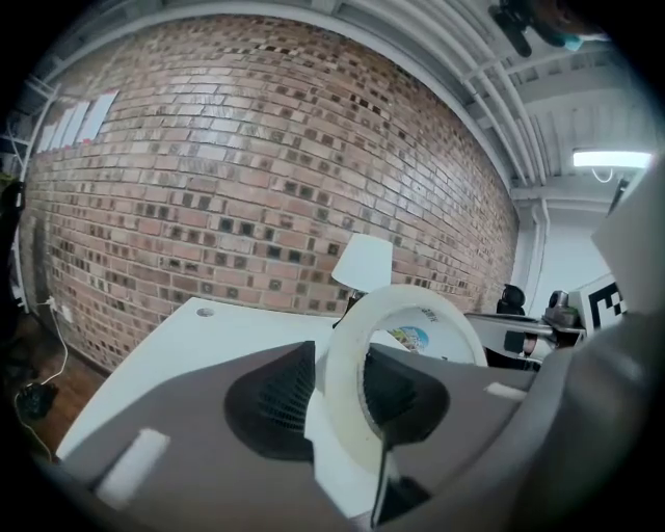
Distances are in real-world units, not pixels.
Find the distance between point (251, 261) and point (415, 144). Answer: 971 mm
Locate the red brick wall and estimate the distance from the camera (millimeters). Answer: (208, 156), 398 mm
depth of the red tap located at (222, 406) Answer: I don't see any red tap in this image.
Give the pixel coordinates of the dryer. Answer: I can't tell, because I don't see any dryer.
